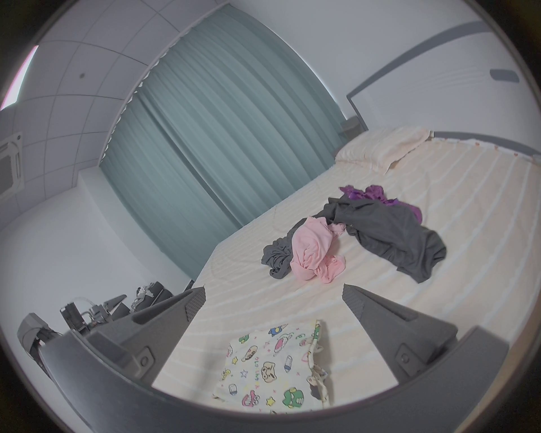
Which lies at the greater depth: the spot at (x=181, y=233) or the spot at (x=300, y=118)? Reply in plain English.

The spot at (x=181, y=233) lies farther out.

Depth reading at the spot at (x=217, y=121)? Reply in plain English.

137 cm from the camera.

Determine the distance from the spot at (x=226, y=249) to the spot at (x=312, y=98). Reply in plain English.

About 176 cm, straight-line.

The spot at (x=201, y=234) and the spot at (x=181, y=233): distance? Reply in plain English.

roughly 36 cm

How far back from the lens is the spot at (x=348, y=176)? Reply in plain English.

I'd say 81 cm.

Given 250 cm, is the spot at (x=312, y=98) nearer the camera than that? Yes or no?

yes

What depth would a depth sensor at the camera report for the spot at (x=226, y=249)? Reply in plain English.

Roughly 127 cm.

